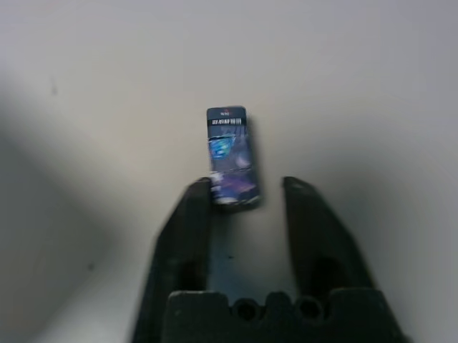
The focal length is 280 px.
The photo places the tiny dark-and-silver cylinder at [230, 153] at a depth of 10 cm.
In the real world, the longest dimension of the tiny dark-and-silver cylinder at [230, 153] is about 4 cm.
